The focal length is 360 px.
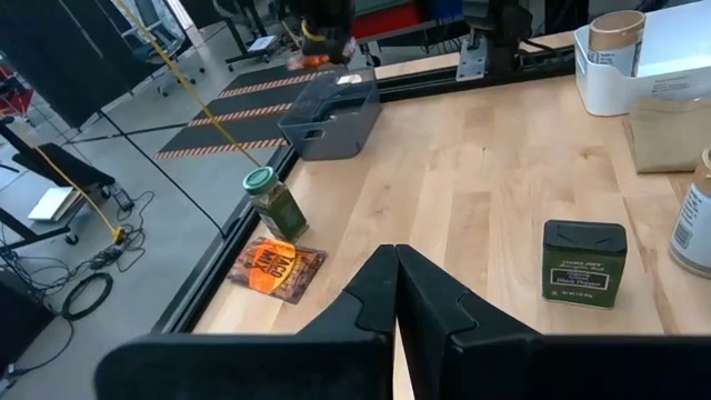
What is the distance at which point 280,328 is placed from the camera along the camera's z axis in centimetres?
41.8

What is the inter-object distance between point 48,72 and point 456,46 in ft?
15.165

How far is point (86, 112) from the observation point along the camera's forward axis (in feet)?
14.884

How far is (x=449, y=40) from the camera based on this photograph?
2.656 metres

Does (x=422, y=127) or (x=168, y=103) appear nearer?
(x=422, y=127)

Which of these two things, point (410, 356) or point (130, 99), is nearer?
point (410, 356)

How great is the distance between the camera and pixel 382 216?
50.2 centimetres

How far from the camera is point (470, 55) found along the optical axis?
2.385 ft

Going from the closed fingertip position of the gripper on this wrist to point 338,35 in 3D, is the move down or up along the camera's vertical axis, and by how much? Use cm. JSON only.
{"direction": "up", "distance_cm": 24.5}

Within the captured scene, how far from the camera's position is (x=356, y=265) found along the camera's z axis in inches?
17.81

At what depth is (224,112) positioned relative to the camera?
11.617ft

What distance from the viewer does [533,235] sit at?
402 millimetres

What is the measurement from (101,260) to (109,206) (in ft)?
2.467

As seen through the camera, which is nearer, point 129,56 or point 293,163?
point 293,163

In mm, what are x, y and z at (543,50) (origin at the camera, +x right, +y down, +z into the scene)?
(340, -280, 656)

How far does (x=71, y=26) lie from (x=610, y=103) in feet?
19.007

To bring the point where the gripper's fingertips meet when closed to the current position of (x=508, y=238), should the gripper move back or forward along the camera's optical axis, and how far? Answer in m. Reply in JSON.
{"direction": "forward", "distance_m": 0.299}

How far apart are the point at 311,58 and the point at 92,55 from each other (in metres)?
5.522

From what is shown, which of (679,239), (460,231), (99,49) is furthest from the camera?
(99,49)

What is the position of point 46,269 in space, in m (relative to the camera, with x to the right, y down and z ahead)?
(-2.113, 0.447, 2.410)

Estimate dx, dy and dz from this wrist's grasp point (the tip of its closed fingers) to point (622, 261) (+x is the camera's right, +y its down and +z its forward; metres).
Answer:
(0.194, 0.026, 0.167)

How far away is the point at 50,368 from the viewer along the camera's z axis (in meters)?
1.741

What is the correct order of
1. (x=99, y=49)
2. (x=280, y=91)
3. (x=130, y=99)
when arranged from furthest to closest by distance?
(x=130, y=99) → (x=99, y=49) → (x=280, y=91)

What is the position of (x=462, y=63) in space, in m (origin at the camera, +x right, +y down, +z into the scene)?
(0.206, -0.276, 0.712)

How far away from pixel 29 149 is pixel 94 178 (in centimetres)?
44.5

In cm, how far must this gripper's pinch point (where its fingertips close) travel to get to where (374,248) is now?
35.6

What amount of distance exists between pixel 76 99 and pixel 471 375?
5791 millimetres
